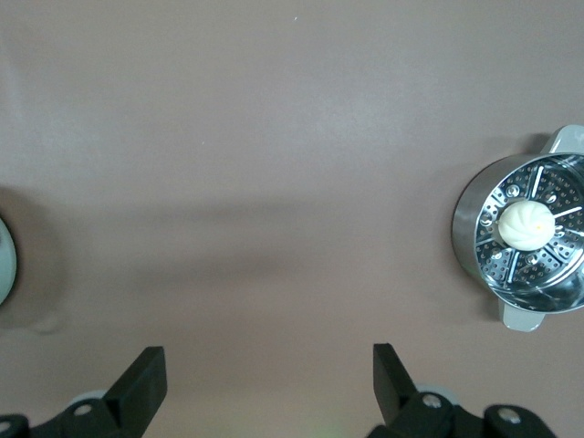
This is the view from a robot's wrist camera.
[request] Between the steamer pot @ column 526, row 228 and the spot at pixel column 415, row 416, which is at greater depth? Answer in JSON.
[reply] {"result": "steamer pot @ column 526, row 228"}
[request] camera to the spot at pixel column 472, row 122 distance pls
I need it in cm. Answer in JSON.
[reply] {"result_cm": 54.5}
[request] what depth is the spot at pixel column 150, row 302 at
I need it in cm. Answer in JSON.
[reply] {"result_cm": 61.4}
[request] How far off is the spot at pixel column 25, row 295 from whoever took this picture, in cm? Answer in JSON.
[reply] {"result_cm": 61.8}
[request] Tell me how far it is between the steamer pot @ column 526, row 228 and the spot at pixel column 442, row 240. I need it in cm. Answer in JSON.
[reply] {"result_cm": 12.3}
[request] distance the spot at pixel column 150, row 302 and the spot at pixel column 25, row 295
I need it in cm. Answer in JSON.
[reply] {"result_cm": 22.5}
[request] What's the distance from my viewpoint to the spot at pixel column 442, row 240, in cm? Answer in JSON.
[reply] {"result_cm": 58.1}
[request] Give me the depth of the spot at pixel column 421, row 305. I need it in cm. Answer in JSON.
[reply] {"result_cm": 60.2}
